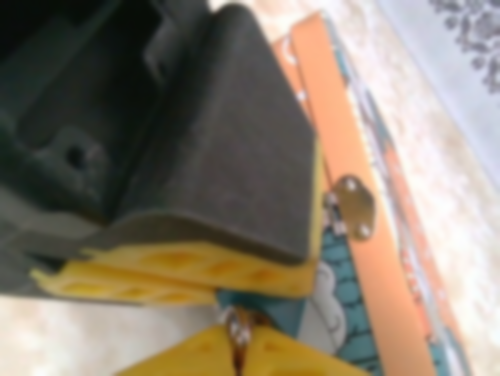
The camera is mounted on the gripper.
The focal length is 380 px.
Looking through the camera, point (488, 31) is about 45.9 cm away.
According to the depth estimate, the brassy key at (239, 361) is 7.3 cm from the camera.
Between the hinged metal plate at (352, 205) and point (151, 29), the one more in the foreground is point (151, 29).
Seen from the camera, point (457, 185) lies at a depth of 41.0 cm.
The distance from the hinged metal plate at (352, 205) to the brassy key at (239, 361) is 6.7 cm.
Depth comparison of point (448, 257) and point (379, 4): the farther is point (379, 4).
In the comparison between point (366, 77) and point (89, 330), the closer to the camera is point (89, 330).
